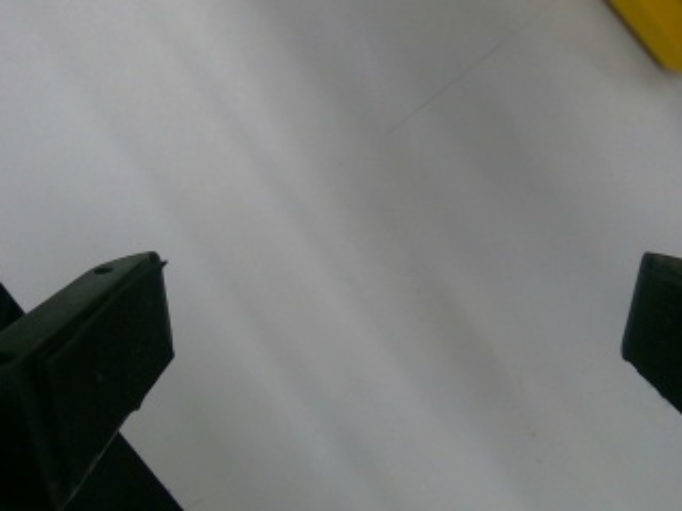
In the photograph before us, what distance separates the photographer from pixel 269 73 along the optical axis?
0.809 ft

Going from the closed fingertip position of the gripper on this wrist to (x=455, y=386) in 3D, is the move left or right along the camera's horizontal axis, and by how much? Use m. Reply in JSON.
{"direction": "right", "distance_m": 0.049}

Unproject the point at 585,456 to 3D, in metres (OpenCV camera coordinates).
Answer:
(0.133, 0.110, 0.247)

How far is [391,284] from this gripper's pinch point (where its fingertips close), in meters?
0.137

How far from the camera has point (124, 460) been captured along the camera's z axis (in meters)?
0.251

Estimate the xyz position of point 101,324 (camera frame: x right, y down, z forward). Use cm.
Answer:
(-3.6, 1.0, 7.1)

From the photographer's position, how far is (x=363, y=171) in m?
0.247

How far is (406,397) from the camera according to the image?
249 mm

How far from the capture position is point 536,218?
0.244 meters

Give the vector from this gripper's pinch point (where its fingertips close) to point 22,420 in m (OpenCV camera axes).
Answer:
(-0.051, 0.013, -0.056)

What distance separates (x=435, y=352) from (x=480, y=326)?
0.091ft

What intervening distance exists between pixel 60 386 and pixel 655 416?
0.286m

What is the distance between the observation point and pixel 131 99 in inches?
9.75

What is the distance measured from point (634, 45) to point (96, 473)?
0.367m

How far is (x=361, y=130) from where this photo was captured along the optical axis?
246mm

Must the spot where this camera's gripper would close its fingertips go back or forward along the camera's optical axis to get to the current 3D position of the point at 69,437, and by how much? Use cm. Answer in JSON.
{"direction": "back", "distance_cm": 4.9}

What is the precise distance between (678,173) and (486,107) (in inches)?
4.30

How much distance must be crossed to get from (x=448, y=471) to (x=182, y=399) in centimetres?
14.9

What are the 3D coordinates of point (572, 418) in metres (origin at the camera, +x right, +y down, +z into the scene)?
(0.126, 0.089, 0.246)

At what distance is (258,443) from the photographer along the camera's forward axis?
0.251 metres

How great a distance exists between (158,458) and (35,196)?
0.155 meters

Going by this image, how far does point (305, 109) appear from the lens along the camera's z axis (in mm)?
247
